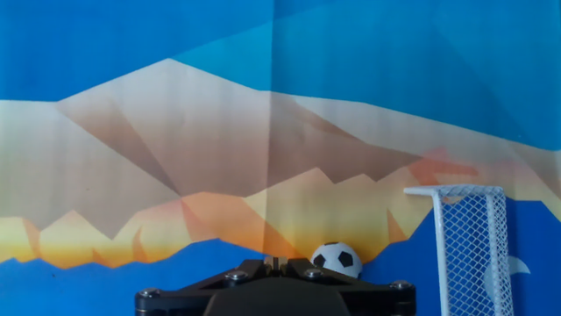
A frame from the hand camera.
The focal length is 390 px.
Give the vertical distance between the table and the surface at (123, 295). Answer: Approximately 0 millimetres.
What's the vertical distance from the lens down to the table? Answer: Approximately 279 millimetres.
